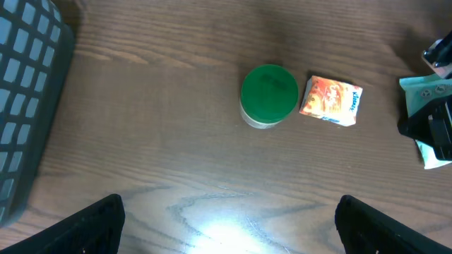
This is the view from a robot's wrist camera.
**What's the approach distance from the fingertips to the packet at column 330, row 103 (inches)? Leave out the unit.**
8.7

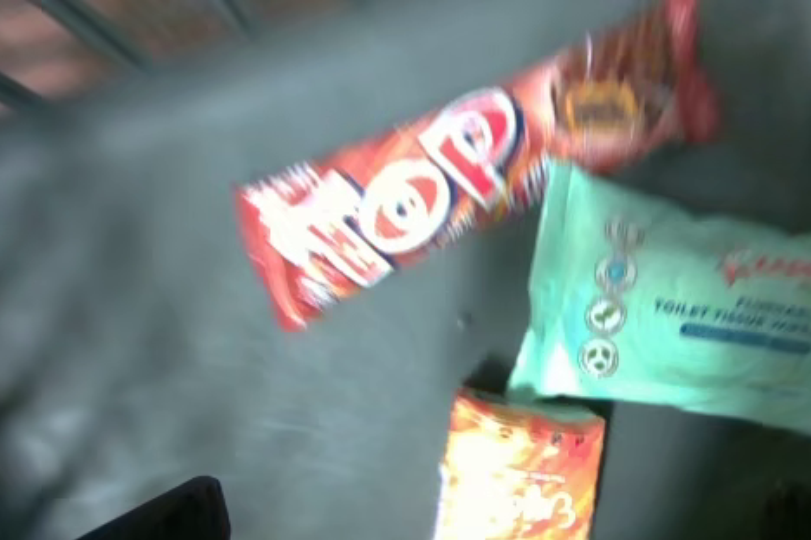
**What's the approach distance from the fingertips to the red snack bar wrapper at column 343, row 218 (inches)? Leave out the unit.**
4.4

